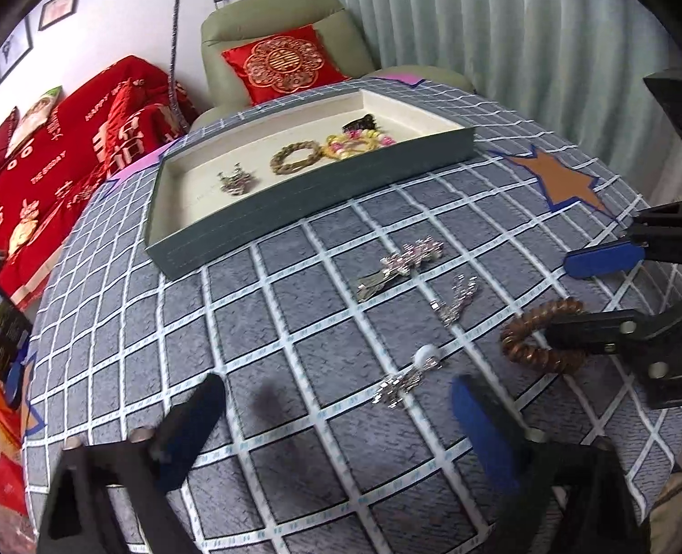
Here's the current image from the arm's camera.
Seen from the camera, the silver earring near (455,299) lies at a depth of 143 mm.
The actual distance between the silver star hair clip near (399,267) and the silver brooch near (235,183) is close to 171 mm.
Depth comparison of the silver star hair clip near (399,267) and the silver brooch near (235,183): the farther is the silver brooch.
Between the grey tray near (317,190) and the spot at pixel (433,177), the one that lies farther from the camera is the spot at pixel (433,177).
When the pearl earring near (408,381) and the red cushion near (285,67) are compared by distance to the camera, the closer is the pearl earring.
Along the camera's viewing axis, the spot at pixel (542,372) is 100 mm out.
From where the picture was taken, the spot at pixel (451,105) is about 373 mm away.
